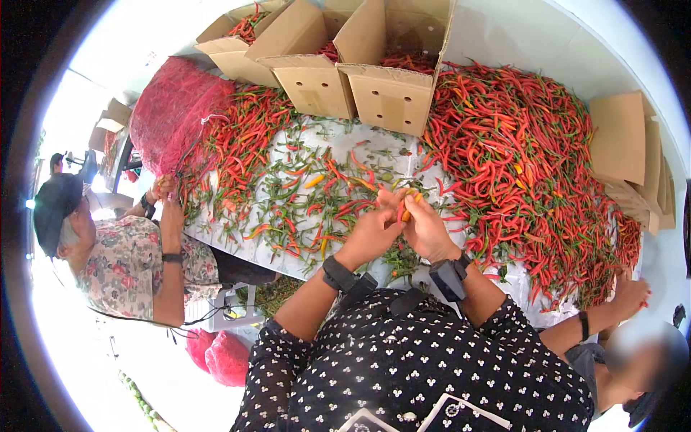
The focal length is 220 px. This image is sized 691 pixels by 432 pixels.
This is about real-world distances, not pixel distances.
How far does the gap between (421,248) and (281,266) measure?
32.1cm

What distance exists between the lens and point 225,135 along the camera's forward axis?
20.05 inches

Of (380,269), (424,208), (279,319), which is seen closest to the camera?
(279,319)

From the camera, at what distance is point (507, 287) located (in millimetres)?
439

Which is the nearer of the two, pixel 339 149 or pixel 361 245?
pixel 361 245

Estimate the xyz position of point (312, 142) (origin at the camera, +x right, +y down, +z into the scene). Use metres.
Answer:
(-0.129, -0.214, 0.508)

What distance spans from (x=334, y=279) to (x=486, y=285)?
9.58 inches

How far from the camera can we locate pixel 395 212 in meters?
0.378

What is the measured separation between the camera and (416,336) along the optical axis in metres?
0.219

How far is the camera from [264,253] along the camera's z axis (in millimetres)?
497

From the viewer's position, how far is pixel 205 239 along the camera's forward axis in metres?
0.516

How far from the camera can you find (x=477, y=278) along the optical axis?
322 mm

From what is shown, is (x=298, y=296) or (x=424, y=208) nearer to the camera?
(x=298, y=296)

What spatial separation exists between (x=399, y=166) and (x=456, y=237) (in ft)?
0.672

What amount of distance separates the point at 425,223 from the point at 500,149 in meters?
0.263

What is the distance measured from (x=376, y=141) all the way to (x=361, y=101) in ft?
0.391

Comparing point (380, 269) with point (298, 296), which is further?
point (380, 269)

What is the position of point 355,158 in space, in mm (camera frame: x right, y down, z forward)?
(-22, -161, 489)

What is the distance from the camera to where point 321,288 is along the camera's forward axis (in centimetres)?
31.7

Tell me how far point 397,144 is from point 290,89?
0.909 feet

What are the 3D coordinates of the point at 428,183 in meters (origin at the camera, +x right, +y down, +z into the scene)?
(0.143, -0.103, 0.479)

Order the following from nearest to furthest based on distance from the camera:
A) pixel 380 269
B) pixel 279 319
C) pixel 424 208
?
pixel 279 319 < pixel 424 208 < pixel 380 269

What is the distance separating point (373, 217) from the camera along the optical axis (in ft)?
1.129
